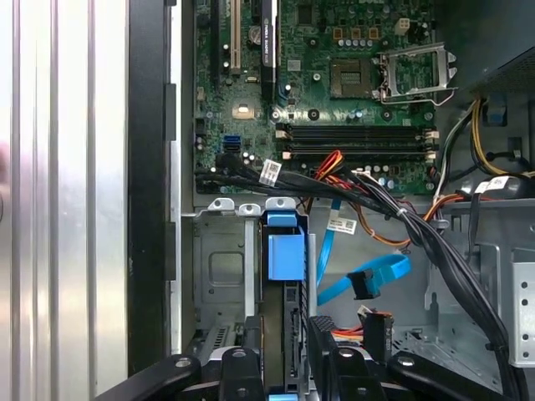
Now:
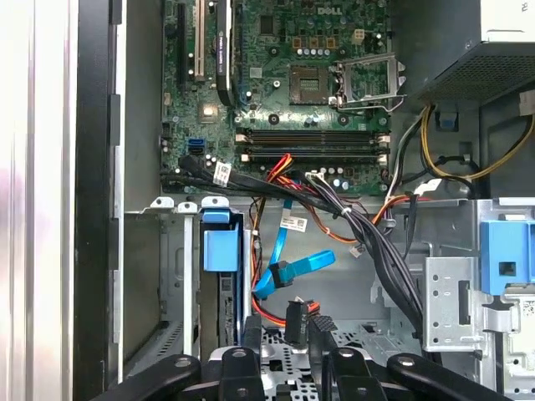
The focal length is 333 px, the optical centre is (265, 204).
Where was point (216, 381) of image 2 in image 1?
on the gripper
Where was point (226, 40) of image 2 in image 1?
[272, 28]
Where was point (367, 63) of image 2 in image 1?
[413, 54]
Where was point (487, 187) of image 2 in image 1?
out of view
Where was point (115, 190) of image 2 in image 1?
[171, 191]
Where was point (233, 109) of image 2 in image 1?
[270, 103]
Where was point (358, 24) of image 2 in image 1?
[401, 13]
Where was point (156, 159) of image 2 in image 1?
[189, 157]
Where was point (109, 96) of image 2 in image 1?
[165, 86]
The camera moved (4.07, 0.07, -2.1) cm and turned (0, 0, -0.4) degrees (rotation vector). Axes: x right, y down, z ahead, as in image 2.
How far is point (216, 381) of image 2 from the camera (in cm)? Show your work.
In image 1: it moves with the camera, so can't triangulate
Estimated depth ≈ 10.2 cm
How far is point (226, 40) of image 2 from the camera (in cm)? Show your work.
In image 1: (272, 28)
Lens distortion: small
Without the rotation = (272, 28) rotated by (0, 0, 0.4) degrees = (273, 28)
Shift in x = 273 − 226 = 47 px
Pixels from centre = 273 − 265 = 8 px
Depth = (focal length × move right − pixels from centre × move ahead) ÷ shift = (333 × 4.07 − 8 × (-2.1)) ÷ 47 = (1355.31 − (-16.8)) ÷ 47 = 1372.11 ÷ 47 = 29.2 cm
